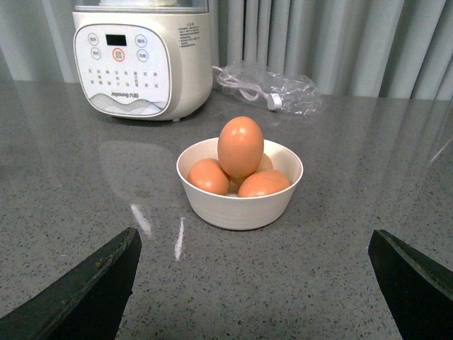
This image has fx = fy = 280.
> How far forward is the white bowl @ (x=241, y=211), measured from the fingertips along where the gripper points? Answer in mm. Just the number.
107
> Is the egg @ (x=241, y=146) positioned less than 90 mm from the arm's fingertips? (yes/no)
No
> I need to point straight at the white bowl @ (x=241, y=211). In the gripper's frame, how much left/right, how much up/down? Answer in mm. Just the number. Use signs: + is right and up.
3, -71
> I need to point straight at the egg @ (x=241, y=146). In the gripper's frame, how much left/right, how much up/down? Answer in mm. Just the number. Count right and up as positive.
4, -33
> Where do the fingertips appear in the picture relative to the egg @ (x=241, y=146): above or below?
Below
